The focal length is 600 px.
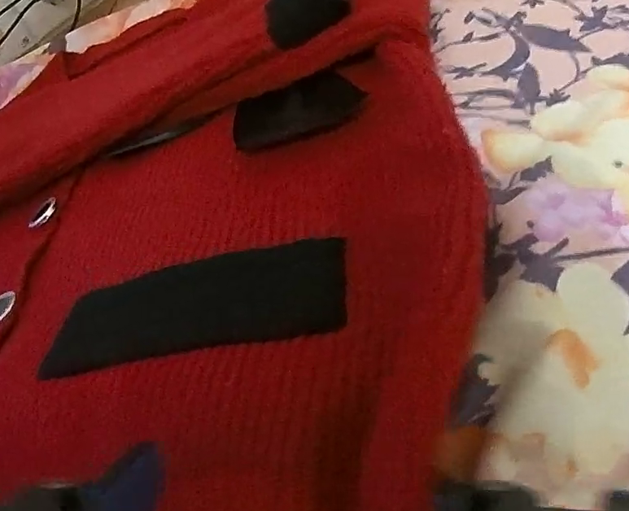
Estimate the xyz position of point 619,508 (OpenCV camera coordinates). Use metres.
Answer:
(0.049, 0.038, 0.081)

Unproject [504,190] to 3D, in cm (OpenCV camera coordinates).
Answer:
(6.6, -2.3, 20.4)

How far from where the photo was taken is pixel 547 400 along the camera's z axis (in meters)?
0.152

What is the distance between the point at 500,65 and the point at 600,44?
0.051 meters

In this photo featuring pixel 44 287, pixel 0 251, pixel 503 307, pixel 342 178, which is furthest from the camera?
pixel 0 251

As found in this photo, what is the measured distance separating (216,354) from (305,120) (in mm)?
121

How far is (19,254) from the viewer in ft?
0.949

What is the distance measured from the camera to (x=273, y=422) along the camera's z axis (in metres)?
0.163

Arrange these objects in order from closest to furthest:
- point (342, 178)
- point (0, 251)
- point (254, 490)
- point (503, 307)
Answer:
1. point (254, 490)
2. point (503, 307)
3. point (342, 178)
4. point (0, 251)

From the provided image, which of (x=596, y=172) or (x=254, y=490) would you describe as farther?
(x=596, y=172)

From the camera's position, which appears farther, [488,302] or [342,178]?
[342,178]

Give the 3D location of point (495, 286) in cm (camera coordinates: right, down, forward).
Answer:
(5.5, 0.9, 18.0)

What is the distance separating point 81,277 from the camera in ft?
0.823

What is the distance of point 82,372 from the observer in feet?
0.665

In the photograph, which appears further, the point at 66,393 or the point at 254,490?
the point at 66,393

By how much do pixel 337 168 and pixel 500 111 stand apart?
0.245ft

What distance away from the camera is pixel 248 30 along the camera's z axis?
0.299 meters

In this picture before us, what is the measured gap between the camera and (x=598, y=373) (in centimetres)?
15.4

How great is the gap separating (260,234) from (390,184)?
2.04 inches

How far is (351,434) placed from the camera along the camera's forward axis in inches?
6.10

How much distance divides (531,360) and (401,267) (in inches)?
1.95

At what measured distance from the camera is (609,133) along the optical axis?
8.34 inches

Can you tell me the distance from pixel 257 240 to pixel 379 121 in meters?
0.069
